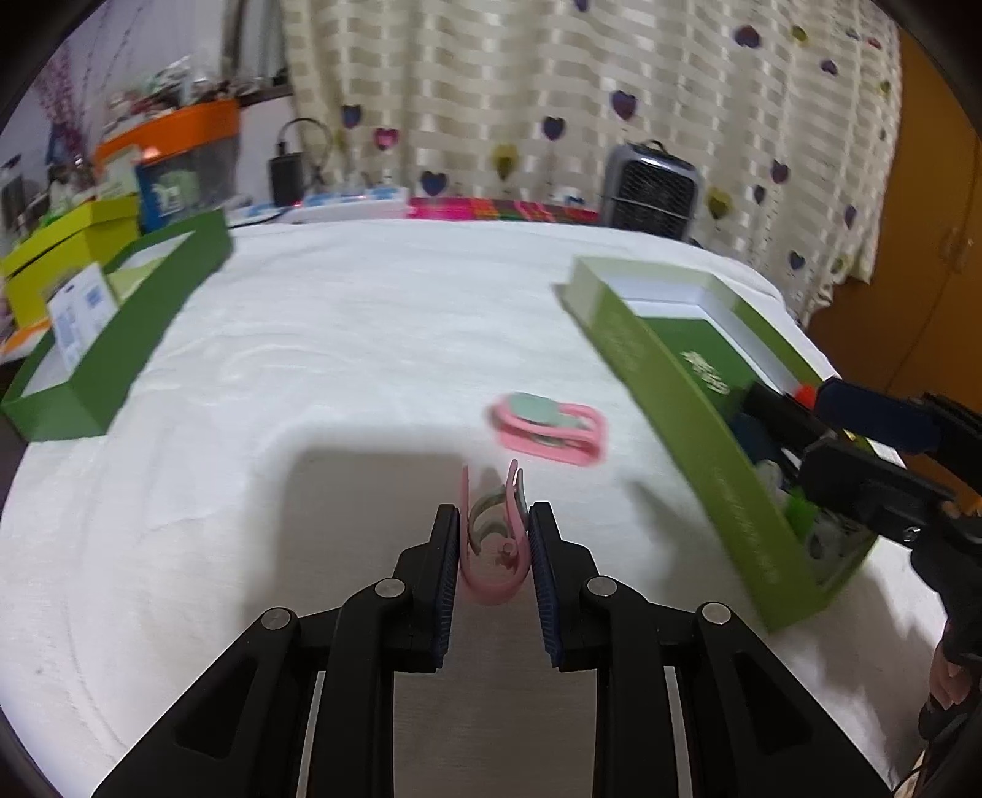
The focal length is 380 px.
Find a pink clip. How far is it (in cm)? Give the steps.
Location: (577, 447)
Opposite edges: (499, 425), (605, 437)
Size in pixels = sqrt((605 - 499)^2 + (437 - 425)^2) = 107 px
True size ≈ 4.9 cm
Distance = focal length * true size / size in pixels = 380 * 4.9 / 107 = 17.4 cm
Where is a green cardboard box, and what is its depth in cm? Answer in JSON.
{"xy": [622, 325], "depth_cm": 19.5}
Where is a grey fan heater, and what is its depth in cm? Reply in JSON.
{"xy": [652, 189], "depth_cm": 33.8}
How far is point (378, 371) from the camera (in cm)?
19.0
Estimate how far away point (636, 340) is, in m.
0.186
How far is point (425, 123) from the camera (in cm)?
46.5
